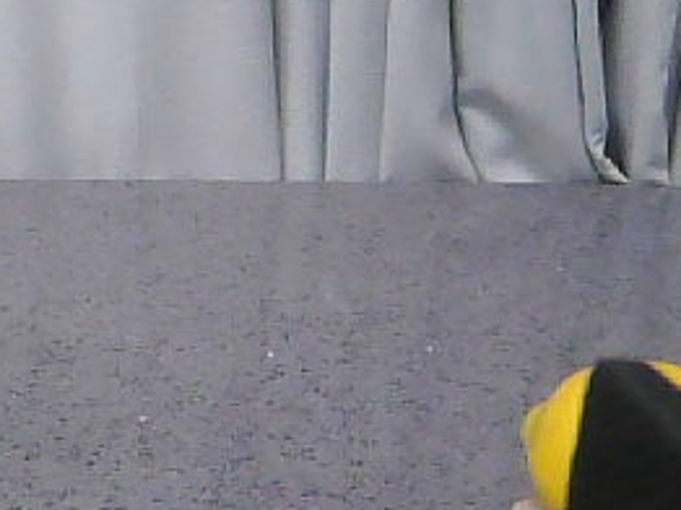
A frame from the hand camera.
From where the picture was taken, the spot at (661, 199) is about 77.0 centimetres away.
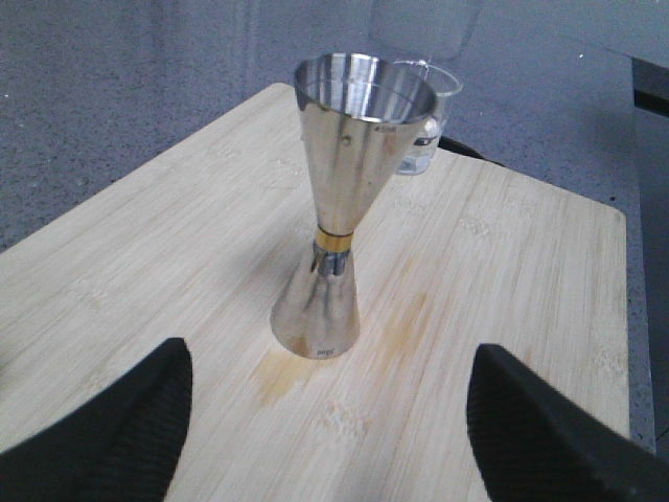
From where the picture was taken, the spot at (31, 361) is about 19.5 centimetres away.
